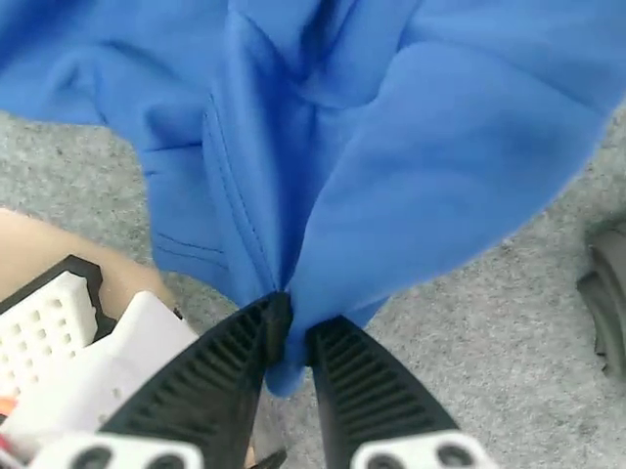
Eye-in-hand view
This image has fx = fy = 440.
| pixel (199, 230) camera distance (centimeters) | 17.8 |
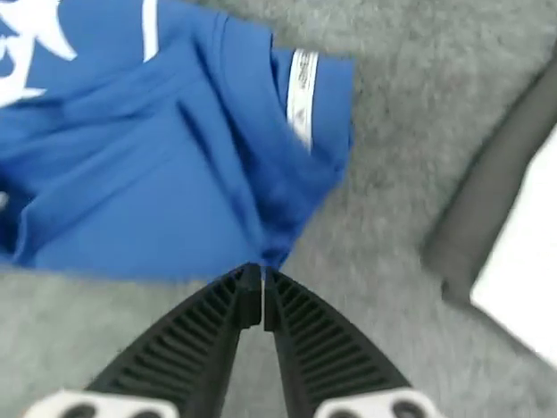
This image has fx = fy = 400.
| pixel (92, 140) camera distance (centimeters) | 17.7 |
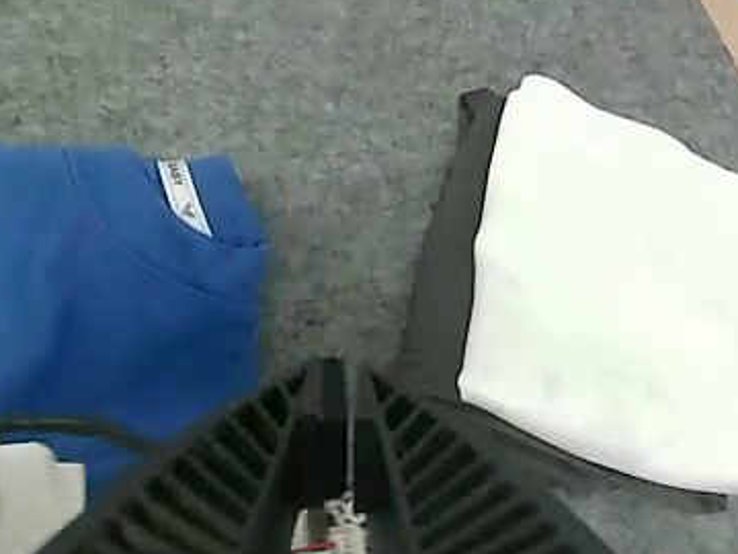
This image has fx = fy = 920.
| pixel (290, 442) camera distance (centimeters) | 11.8 |
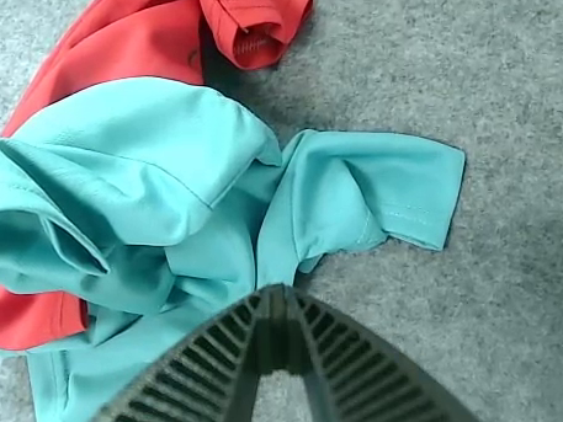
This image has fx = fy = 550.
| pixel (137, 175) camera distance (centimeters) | 24.3 |
